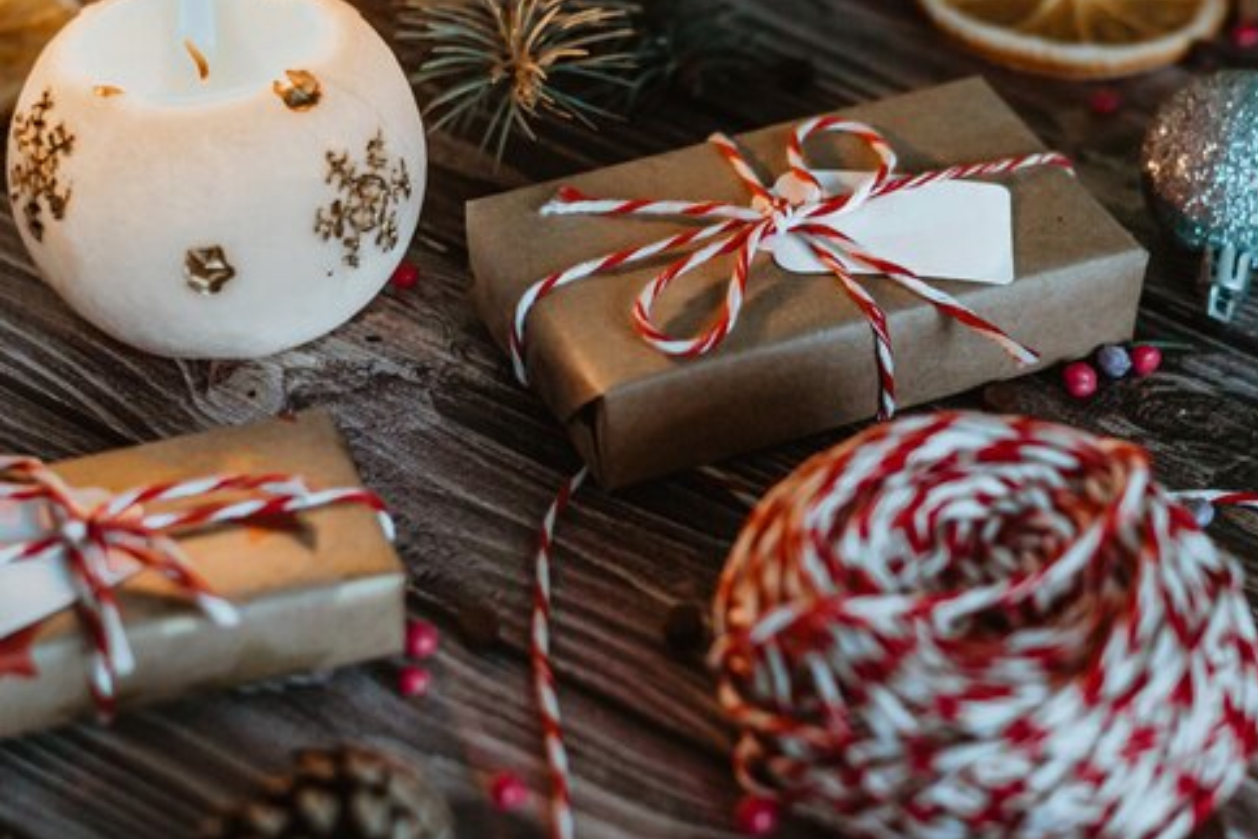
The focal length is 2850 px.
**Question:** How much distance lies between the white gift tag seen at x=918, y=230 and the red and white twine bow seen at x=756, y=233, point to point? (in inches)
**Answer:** 1.4

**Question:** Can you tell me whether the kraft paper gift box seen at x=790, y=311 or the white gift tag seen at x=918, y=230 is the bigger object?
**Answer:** kraft paper gift box

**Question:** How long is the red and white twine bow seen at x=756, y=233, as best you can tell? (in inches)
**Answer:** 4.3

